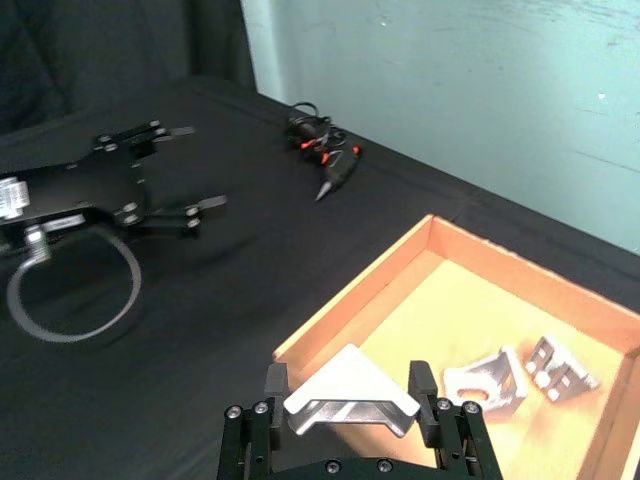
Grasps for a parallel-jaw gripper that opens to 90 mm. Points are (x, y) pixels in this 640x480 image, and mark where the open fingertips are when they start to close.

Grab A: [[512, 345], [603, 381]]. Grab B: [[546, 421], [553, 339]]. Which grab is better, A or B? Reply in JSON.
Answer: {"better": "B", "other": "slips"}

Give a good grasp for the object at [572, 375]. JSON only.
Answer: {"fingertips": [[509, 360], [603, 397]]}

